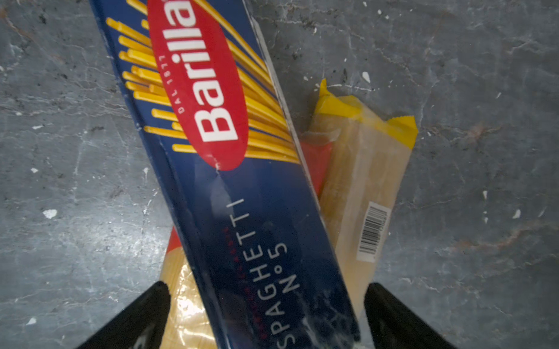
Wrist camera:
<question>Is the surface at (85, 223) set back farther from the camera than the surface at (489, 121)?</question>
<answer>No.</answer>
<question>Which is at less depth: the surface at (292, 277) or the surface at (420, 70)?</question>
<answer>It looks like the surface at (292, 277) is nearer.</answer>
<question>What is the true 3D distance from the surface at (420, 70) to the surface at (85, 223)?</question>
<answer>I get 0.275m.</answer>
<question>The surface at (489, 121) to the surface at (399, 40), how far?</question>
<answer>It's about 0.115m.</answer>
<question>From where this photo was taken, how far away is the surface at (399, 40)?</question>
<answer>Maybe 0.168m.</answer>
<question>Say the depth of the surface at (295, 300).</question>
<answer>Maybe 0.089m.</answer>
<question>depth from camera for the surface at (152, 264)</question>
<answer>0.142m.</answer>
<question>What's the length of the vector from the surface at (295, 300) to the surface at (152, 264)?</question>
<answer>Around 0.113m, point to point.</answer>
